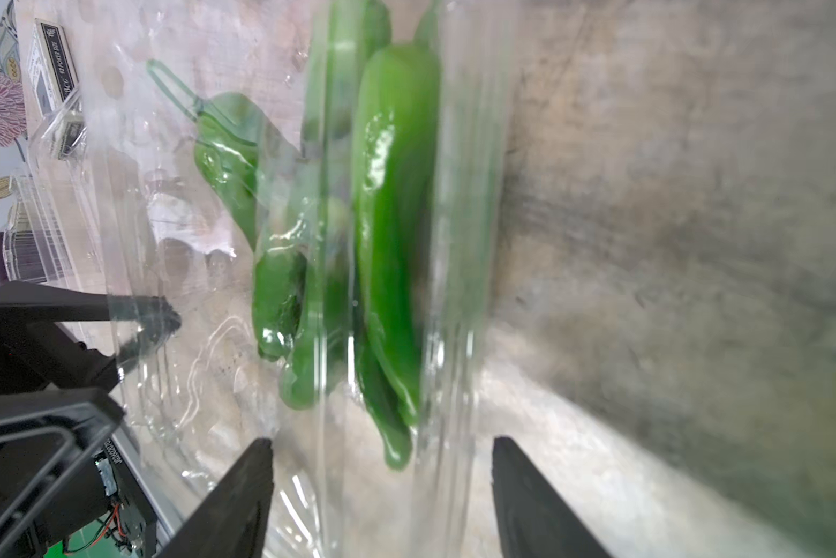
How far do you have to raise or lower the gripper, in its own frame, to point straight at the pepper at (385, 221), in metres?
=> up by 0.056
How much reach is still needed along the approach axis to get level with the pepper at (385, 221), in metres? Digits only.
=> 0.021
